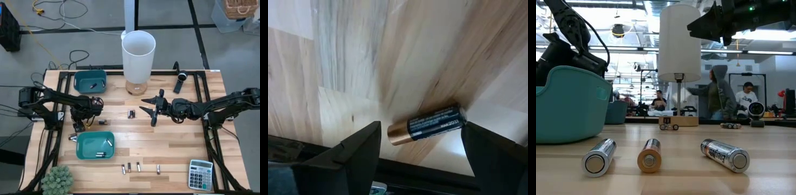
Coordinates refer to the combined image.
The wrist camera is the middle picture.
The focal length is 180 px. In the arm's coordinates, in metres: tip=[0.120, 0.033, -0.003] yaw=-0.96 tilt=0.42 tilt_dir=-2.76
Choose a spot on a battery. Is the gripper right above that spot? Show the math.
Battery: pixel (426, 124)
Spot straight below the gripper: (422, 129)
Error right in the picture ≈ 0.002 m
Error up in the picture ≈ 0.007 m
Picture right, in the arm's axes = (cos(yaw), sin(yaw)) = (cos(-0.96), sin(-0.96)) = (0.574, -0.819)
Picture up, in the arm's axes = (-sin(yaw), cos(yaw)) = (0.819, 0.574)
Move = error right × picture right + error up × picture up = 0.002 × (0.574, -0.819) + 0.007 × (0.819, 0.574) = (0.007, 0.002) m
Target = tip + move = (0.120, 0.033) + (0.007, 0.002) = (0.127, 0.035) m
Length of the move = √(0.007² + 0.002²) = 0.007 m
Lined up (within 0.02 m)? 0.007 < 0.02, so yes
